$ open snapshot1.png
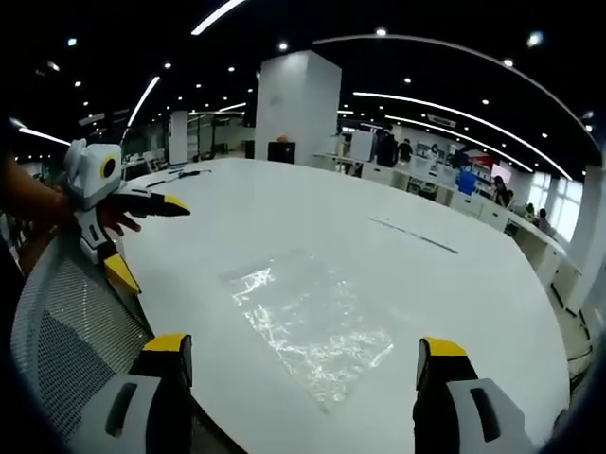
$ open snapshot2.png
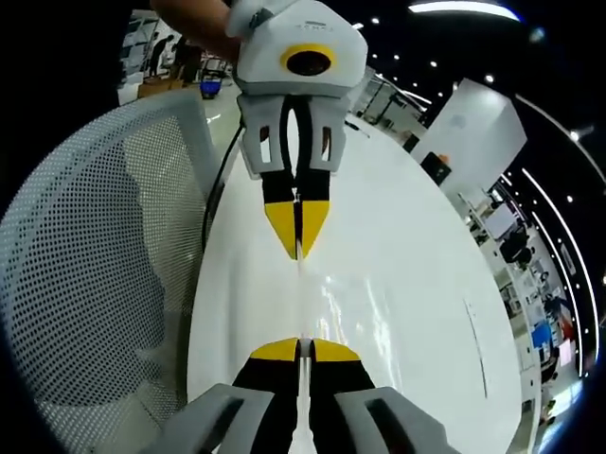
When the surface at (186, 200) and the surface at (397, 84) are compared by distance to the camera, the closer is the surface at (186, 200).
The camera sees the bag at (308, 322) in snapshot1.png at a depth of 0.24 metres.
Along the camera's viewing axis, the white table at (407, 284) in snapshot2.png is 0.32 metres out.
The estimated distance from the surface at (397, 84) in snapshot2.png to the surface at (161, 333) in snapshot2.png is 6.83 metres.
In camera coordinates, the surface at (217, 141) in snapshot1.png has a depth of 5.25 metres.
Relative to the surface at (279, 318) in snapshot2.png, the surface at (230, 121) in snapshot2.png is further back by 1.88 metres.
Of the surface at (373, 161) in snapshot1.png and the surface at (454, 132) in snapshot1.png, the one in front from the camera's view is the surface at (373, 161) in snapshot1.png.
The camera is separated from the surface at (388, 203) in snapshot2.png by 0.49 metres.
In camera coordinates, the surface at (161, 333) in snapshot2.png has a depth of 0.14 metres.
